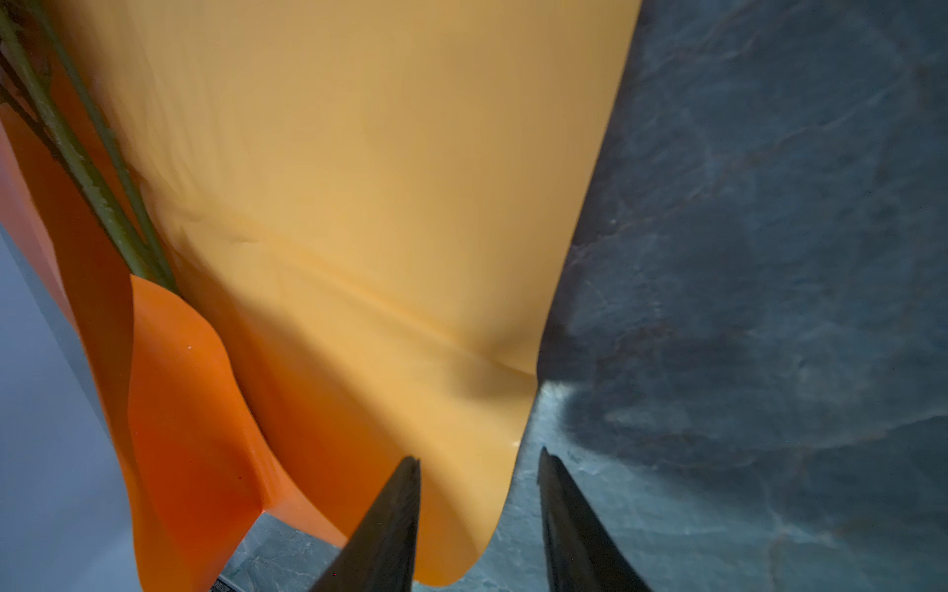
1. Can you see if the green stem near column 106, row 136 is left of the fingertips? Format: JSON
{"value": true}
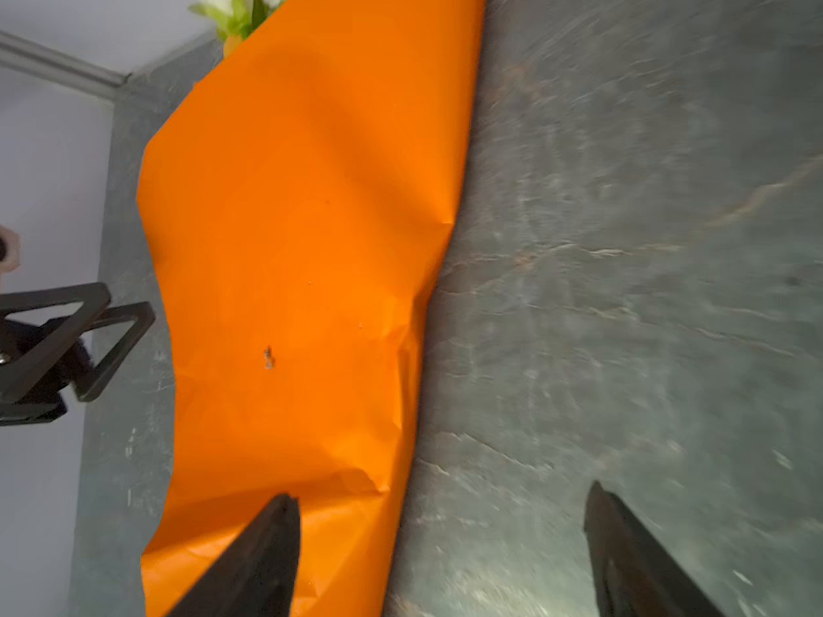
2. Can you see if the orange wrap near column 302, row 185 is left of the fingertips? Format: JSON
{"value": true}
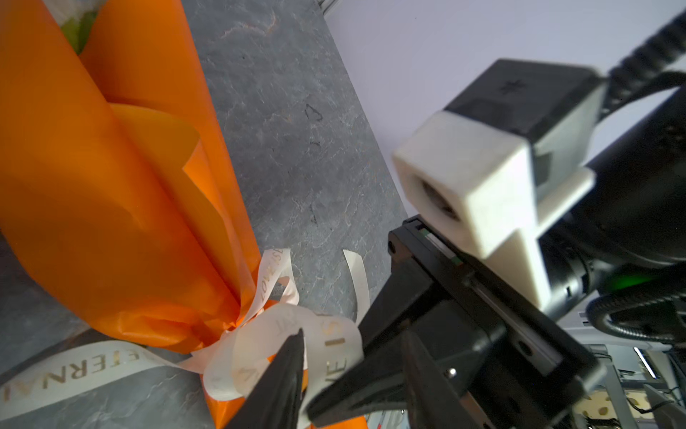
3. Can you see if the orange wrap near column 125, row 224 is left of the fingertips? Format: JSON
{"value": true}
